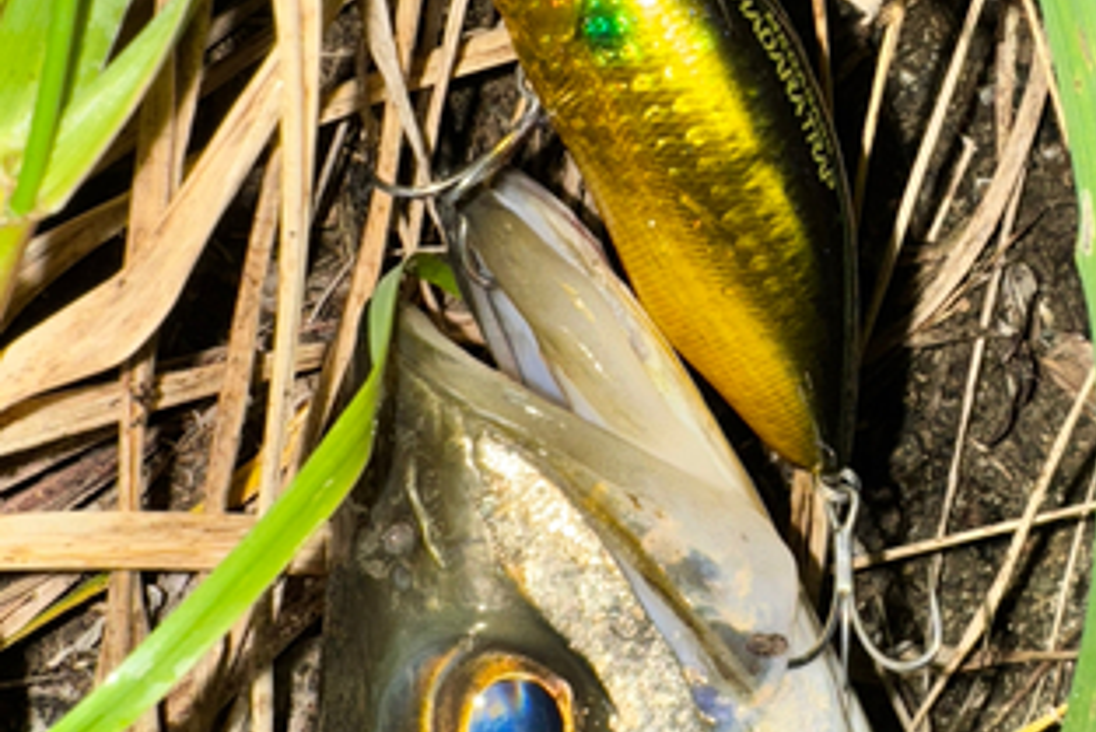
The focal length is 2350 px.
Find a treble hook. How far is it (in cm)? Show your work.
Pixel: (849, 593)
Endpoints: (828, 474), (880, 667)
Size in pixels = sqrt((880 - 828)^2 + (667 - 474)^2) = 200 px
True size ≈ 1.9 cm
Distance = focal length * true size / size in pixels = 2350 * 1.9 / 200 = 22.3 cm
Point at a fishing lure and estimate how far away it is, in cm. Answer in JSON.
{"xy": [674, 106], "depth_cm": 20.4}
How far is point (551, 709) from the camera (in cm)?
20.1
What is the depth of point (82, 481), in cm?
25.8
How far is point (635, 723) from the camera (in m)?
0.202
